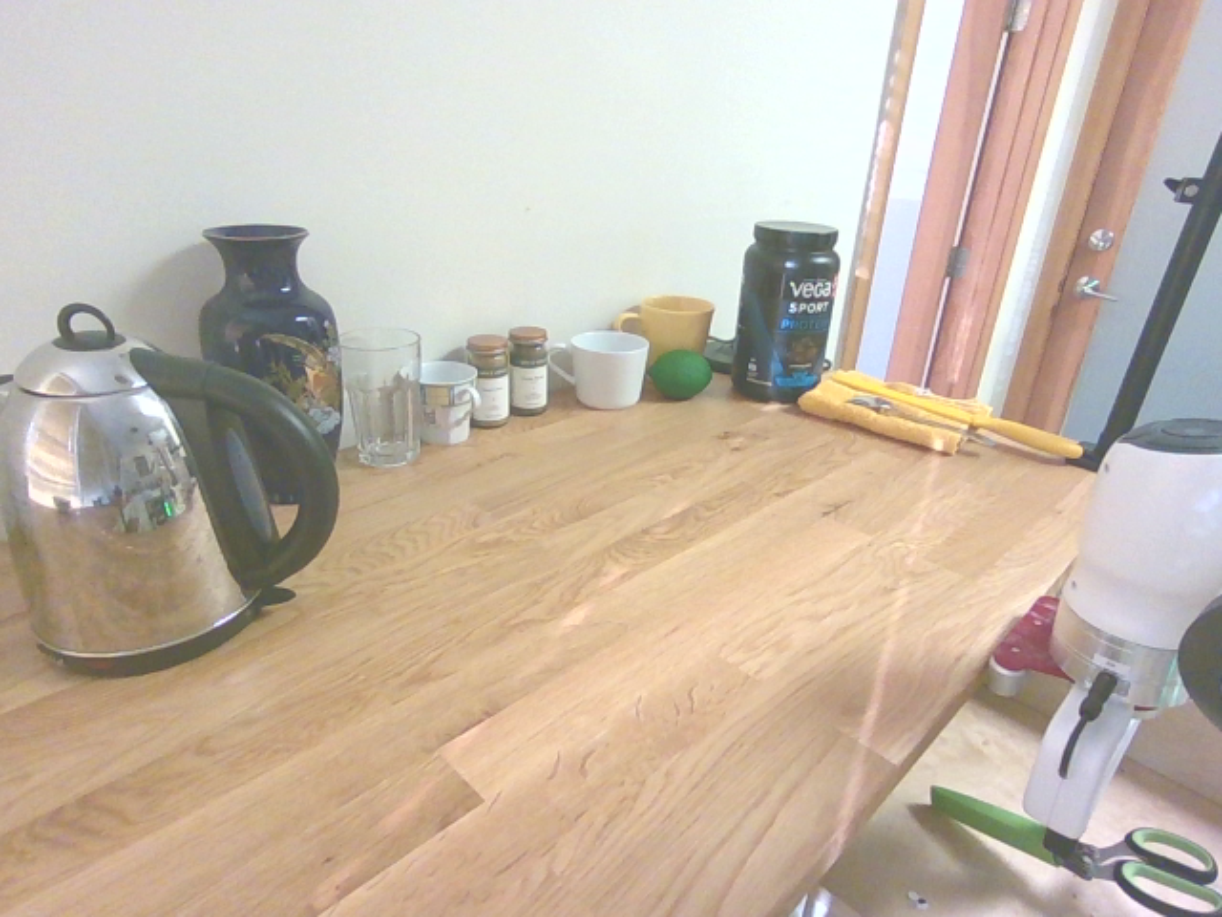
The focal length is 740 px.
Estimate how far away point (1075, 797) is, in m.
0.453
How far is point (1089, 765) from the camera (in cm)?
44.7
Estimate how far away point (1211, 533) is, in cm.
41.5
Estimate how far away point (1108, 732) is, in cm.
45.5
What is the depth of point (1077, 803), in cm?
45.3
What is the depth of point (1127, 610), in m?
0.454
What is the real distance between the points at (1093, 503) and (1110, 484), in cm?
2.0
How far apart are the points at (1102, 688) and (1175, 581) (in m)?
0.083
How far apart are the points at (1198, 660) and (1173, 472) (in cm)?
10.6
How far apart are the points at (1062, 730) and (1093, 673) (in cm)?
4.7
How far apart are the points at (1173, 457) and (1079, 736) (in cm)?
17.3
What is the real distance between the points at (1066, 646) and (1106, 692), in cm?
3.7
